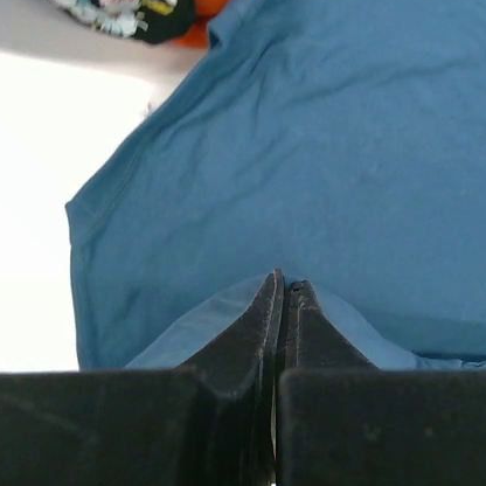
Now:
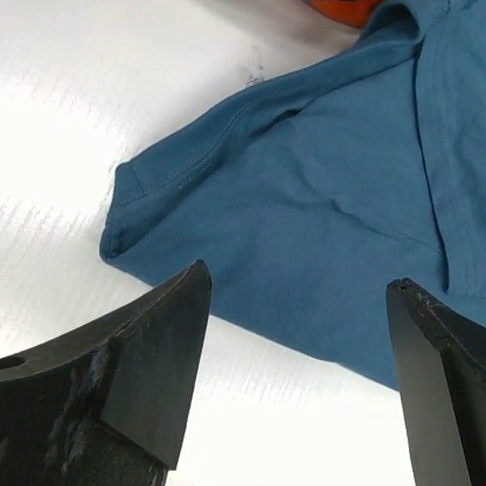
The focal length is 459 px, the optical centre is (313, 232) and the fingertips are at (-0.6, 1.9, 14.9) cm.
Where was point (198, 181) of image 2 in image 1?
[123, 196]
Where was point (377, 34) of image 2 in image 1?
[210, 52]
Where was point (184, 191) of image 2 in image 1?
[115, 206]
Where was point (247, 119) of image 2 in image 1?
[150, 145]
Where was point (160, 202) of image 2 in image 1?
[102, 219]
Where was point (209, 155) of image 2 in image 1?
[127, 178]
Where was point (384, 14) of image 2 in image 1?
[210, 36]
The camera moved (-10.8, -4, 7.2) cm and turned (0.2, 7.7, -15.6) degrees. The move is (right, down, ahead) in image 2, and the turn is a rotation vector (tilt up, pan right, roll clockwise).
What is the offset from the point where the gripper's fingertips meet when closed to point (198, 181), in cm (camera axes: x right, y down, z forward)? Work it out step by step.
Same point in image 1: (123, 196)
Lens distortion: small
Without the rotation = (123, 196) rotated by (-0.2, -7.7, 15.6) degrees = (65, 133)
Shift in x = 65 − 198 = -133 px
Pixels from centre = 65 − 313 = -248 px
Depth = (focal length × move right − pixels from centre × move ahead) / shift = (459 × (-10.8) − (-248) × 7.2) / (-133) = (-4957.2 − (-1785.6)) / (-133) = -3171.6 / (-133) = 23.8 cm
Right of the camera = (x − centre x) × depth / focal length = (198 − 313) × 23.8 / 459 = -6.0 cm
Down from the camera = (y − centre y) × depth / focal length = (181 − 232) × 23.8 / 459 = -2.6 cm
From the fingertips = (right, down, depth) − fingertips = (-6.0, -2.6, 23.8) − (-0.6, 1.9, 14.9) = (-5.4, -4.5, 8.9) cm
Between the fingers? no
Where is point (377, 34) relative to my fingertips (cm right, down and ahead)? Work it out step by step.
Same point in image 1: (210, 52)
Lens distortion: small
Without the rotation = (210, 52) rotated by (-0.2, -7.7, 15.6) degrees = (199, 18)
Shift in x = 199 − 377 = -178 px
Pixels from centre = 199 − 313 = -114 px
Depth = (focal length × move right − pixels from centre × move ahead) / shift = (459 × (-10.8) − (-114) × 7.2) / (-178) = (-4957.2 − (-820.8)) / (-178) = -4136.4 / (-178) = 23.2 cm
Right of the camera = (x − centre x) × depth / focal length = (377 − 313) × 23.2 / 459 = 3.2 cm
Down from the camera = (y − centre y) × depth / focal length = (34 − 232) × 23.2 / 459 = -10.0 cm
From the fingertips = (right, down, depth) − fingertips = (3.2, -10.0, 23.2) − (-0.6, 1.9, 14.9) = (3.8, -11.9, 8.3) cm
Between the fingers? no
